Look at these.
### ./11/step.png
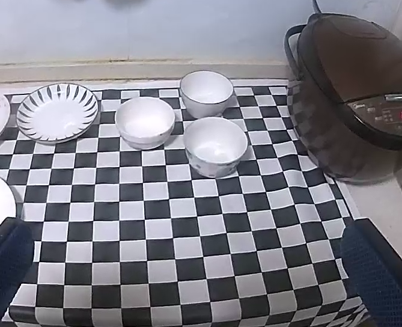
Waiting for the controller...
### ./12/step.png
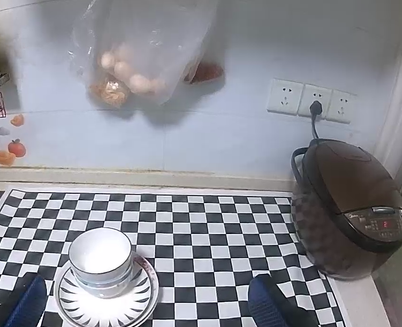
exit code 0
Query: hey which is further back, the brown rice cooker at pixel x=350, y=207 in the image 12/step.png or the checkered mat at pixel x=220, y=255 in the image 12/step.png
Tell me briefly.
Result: That's the checkered mat.
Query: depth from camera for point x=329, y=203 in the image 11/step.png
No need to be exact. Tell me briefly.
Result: It's about 674mm away.
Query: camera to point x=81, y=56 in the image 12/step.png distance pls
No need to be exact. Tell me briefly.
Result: Around 536mm.
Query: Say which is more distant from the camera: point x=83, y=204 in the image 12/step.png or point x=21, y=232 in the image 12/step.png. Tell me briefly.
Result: Probably point x=83, y=204 in the image 12/step.png.
